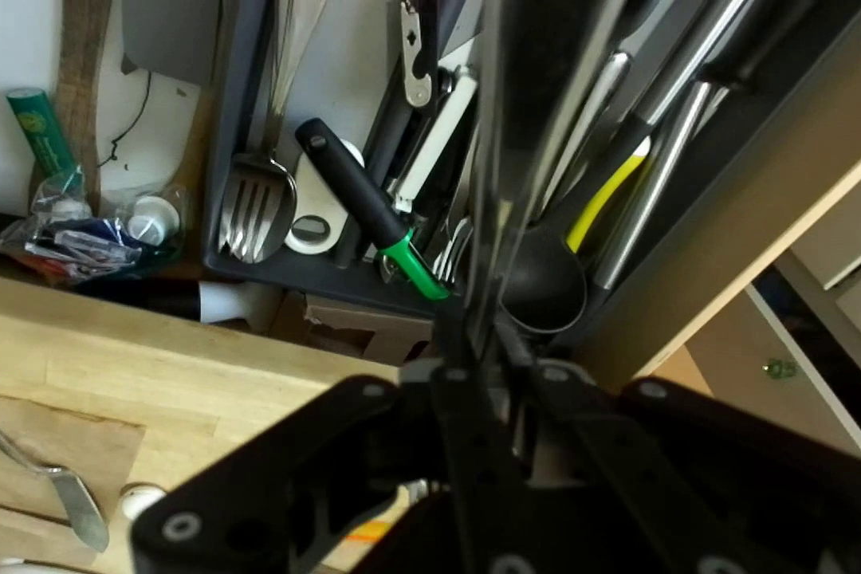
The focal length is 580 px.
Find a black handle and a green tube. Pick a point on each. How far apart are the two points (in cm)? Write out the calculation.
Black handle: pixel (363, 200), depth ≈ 40.7 cm
Green tube: pixel (30, 104), depth ≈ 37.4 cm
Gap in the image plane ≈ 22.0 cm
Depth gap = 40.7 − 37.4 = 3.3 cm
Total distance = √(gap in the image plane² + depth gap²) = √(22.0² + 3.3²) = 22.2 cm
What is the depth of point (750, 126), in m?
0.381
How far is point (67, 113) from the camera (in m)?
0.391
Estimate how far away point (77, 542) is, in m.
0.424
